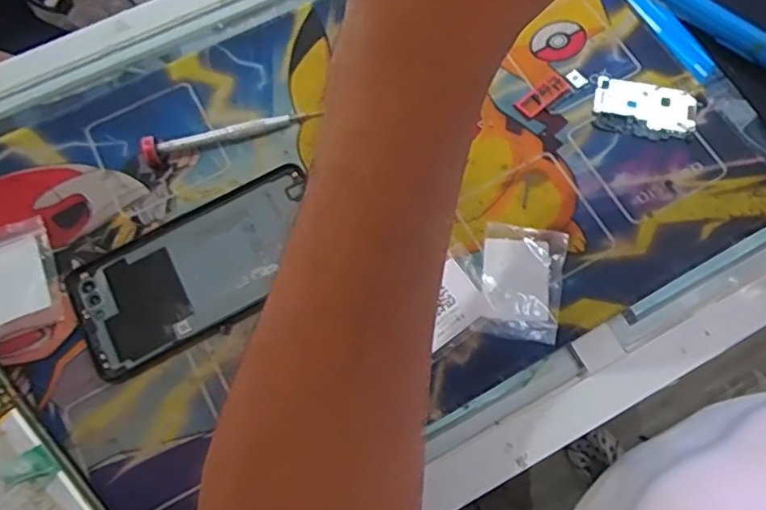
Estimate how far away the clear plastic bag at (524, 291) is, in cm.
36.5
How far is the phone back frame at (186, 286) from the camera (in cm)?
37.0
